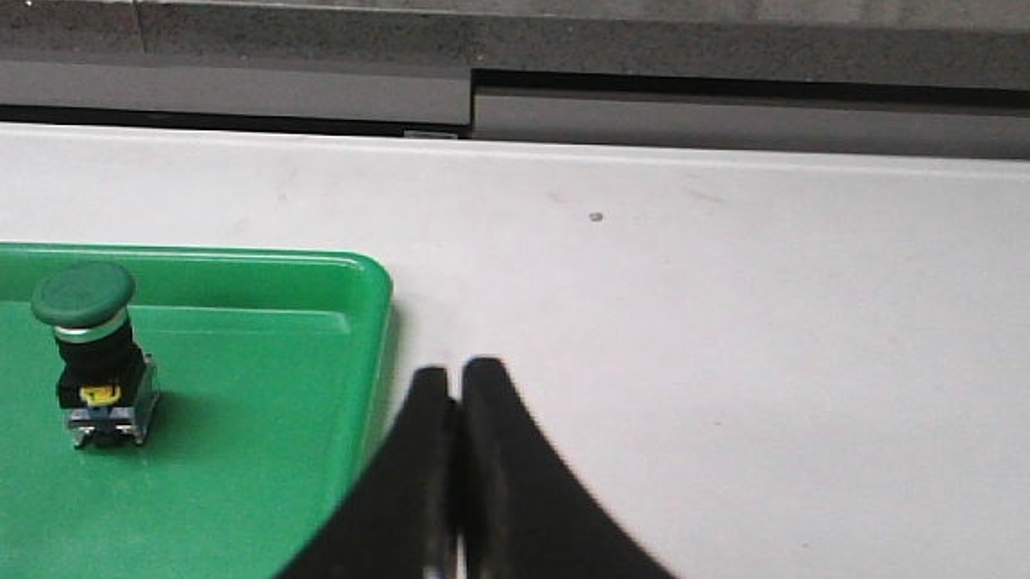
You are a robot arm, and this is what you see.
Ignore everything else; how wide is the green button @ (83, 295) (inches)?

Close to 1.5 inches.

Range to the green button @ (83, 295) (inches)?

Its depth is about 13.9 inches.

